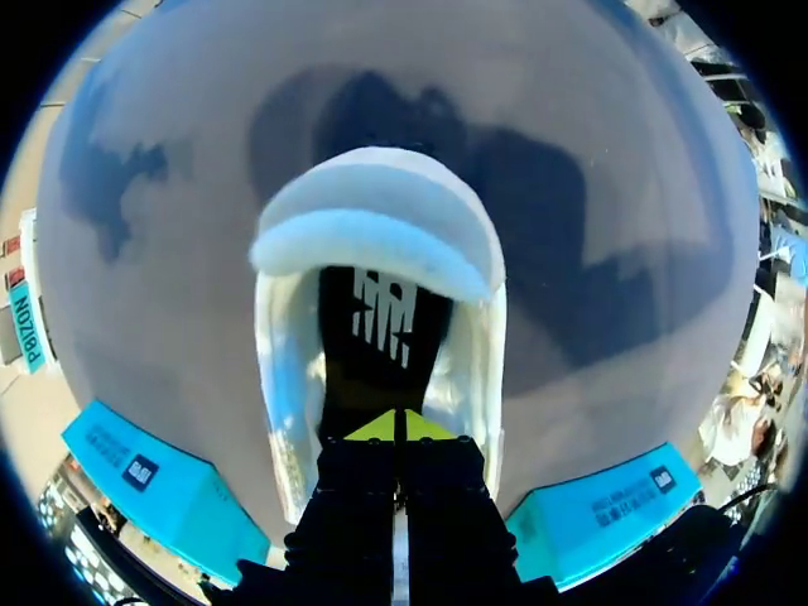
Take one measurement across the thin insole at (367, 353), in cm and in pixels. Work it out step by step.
Actual span: about 5.6 cm
Opposite edges: (325, 353), (437, 353)
Span in pixels = 437 - 325 = 112 px
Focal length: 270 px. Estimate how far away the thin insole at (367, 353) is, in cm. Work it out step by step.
Distance from the camera = focal length * actual span / span in pixels = 270 * 5.6 / 112 = 13.5 cm
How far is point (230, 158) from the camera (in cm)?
12.8
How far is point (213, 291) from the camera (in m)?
0.16
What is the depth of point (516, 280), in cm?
16.0
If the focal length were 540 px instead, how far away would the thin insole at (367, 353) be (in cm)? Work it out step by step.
Distance from the camera = focal length * actual span / span in pixels = 540 * 5.6 / 112 = 27.0 cm
